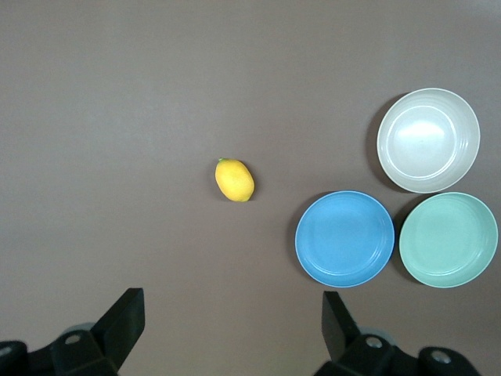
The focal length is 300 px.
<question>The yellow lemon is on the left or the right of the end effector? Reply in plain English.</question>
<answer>I'm going with left.</answer>
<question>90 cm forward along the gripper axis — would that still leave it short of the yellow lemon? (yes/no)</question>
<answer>no</answer>
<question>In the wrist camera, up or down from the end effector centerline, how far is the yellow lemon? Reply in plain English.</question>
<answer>It's 5.2 cm up.</answer>
